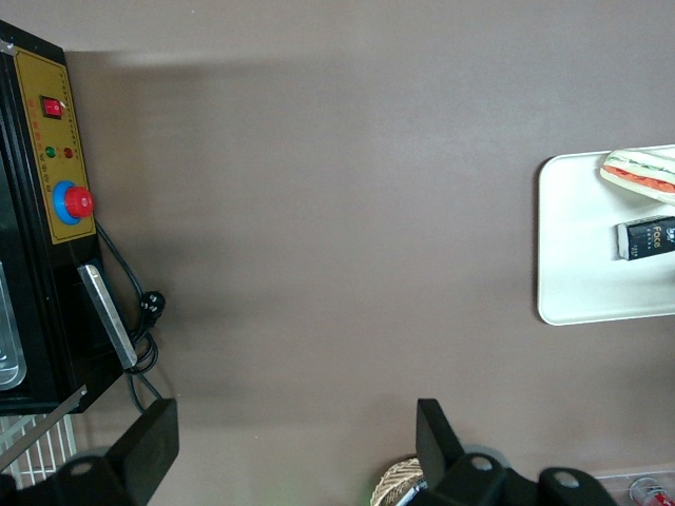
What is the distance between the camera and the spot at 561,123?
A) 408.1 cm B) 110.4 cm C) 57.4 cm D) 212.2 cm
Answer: C
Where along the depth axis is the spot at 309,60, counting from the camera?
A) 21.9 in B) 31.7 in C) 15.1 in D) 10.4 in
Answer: A
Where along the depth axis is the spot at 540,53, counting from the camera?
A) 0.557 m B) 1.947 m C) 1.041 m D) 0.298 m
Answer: A
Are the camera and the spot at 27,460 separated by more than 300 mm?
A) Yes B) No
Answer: A
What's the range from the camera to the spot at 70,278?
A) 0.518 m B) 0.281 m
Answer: A
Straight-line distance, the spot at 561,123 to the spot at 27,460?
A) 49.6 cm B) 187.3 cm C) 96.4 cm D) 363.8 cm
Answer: C
